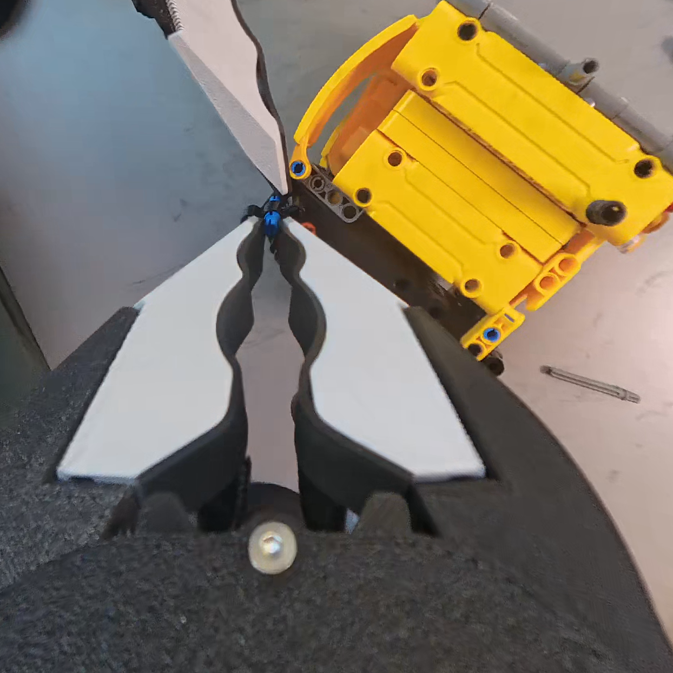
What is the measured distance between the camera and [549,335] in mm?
246

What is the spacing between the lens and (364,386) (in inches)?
3.18

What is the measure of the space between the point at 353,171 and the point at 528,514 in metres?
0.114

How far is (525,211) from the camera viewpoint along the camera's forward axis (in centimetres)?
14.6

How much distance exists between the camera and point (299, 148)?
0.145 metres

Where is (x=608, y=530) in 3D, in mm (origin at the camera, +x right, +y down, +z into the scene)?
(35, 24, 68)

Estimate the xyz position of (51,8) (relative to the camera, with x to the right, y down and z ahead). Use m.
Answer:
(-0.156, -0.181, 0.194)

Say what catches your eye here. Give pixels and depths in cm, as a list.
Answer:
- thin grey axle [589,384]: 25.0 cm

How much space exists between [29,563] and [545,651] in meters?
0.058

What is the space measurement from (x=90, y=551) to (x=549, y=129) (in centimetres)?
14.8

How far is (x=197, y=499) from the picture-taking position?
7.4cm

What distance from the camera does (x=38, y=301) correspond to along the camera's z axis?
0.787ft

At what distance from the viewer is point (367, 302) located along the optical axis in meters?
0.099

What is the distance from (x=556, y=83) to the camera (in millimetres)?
126
